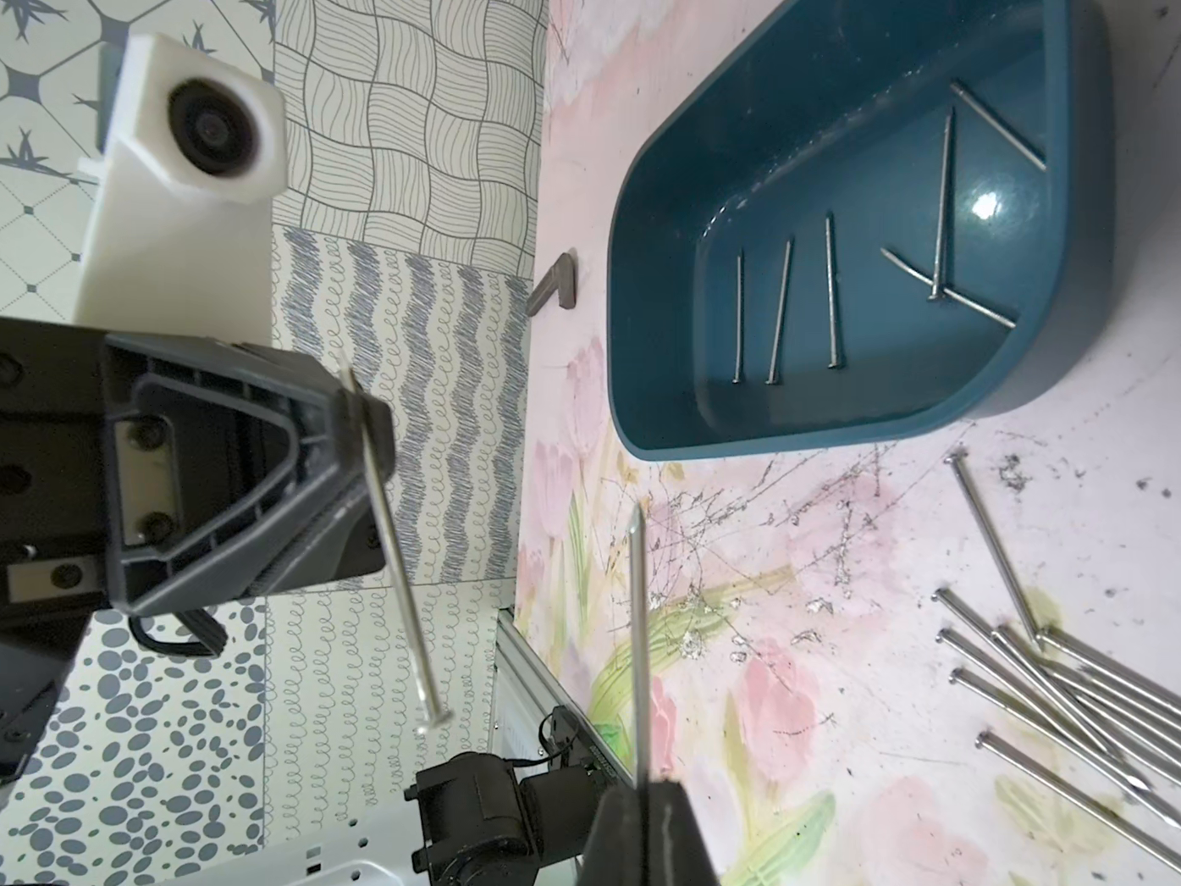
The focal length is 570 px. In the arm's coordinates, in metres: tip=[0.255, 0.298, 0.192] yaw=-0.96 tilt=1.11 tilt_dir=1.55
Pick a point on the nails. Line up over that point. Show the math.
Nails: at (1107, 716)
Going straight down, the gripper lands at: (1105, 689)
Offset right in the image ≈ 0.000 m
Offset up in the image ≈ -0.009 m
Image right, in the arm's axes = (cos(yaw), sin(yaw)) = (cos(-0.96), sin(-0.96)) = (0.574, -0.819)
Image up, in the arm's axes = (-sin(yaw), cos(yaw)) = (0.819, 0.574)
Move = offset right × image right + offset up × image up = 0.000 × (0.574, -0.819) + (-0.009) × (0.819, 0.574) = (-0.007, -0.005) m
New position = tip + move = (0.255, 0.298) + (-0.007, -0.005) = (0.248, 0.293) m
Length of the move = √((-0.007)² + (-0.005)²) = 0.009 m
Lined up before the move (within 0.02 m)? 0.009 < 0.02, so yes
